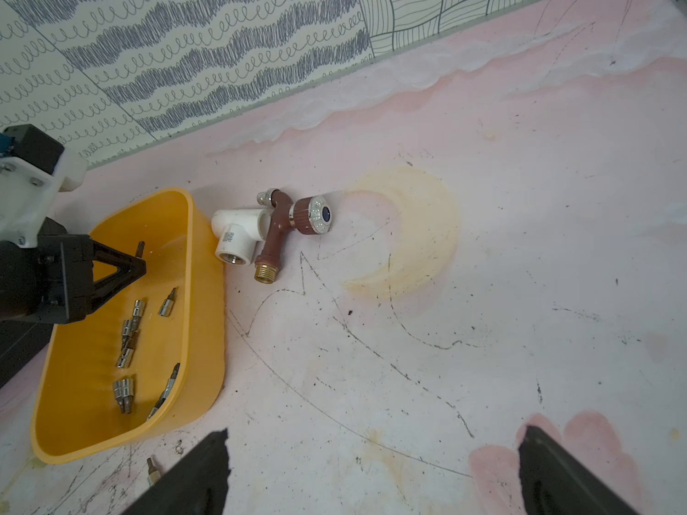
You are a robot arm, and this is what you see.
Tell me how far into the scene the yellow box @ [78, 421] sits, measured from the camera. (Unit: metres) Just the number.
0.298
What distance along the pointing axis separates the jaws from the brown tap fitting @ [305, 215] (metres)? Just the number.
0.243
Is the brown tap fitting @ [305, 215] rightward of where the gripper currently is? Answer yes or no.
no
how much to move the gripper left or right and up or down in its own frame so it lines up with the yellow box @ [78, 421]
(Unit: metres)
left 0.283, down 0.169
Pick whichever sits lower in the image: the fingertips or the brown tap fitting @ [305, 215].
the fingertips
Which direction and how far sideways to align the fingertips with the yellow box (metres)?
left 0.283
